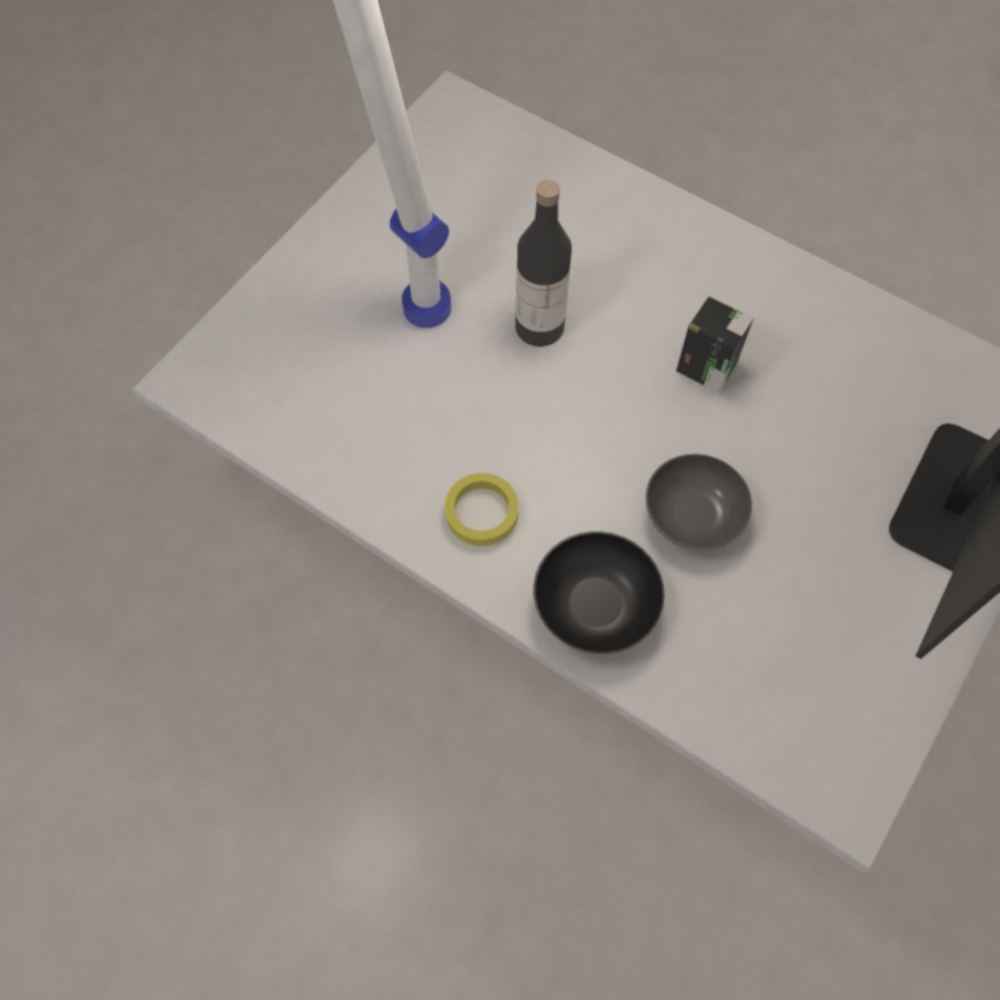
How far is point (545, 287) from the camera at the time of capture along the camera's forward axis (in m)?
1.48

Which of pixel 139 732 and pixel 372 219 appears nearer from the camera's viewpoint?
pixel 372 219

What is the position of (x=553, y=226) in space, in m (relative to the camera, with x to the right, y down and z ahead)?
(0.071, -0.362, 1.404)

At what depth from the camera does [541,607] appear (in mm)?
1393

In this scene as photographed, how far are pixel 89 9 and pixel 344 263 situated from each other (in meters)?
1.74

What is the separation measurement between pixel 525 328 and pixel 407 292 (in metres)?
0.19

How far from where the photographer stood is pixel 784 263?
66.22 inches

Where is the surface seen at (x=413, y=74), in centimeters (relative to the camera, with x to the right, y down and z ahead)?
(-22.5, -110.5, 275.5)

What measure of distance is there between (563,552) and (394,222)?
0.51 m

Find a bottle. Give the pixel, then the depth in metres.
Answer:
(543, 272), 1.451 metres

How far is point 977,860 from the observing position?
1901 millimetres

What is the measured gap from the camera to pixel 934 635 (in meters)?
1.23

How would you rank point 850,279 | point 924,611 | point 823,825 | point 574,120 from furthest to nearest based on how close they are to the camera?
point 574,120
point 850,279
point 924,611
point 823,825

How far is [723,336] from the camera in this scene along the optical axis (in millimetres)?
1479

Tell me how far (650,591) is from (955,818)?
93.7 cm

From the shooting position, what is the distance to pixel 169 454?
2.26 meters

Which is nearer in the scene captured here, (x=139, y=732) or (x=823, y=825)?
(x=823, y=825)

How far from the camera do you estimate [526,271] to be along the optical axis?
146.3 cm
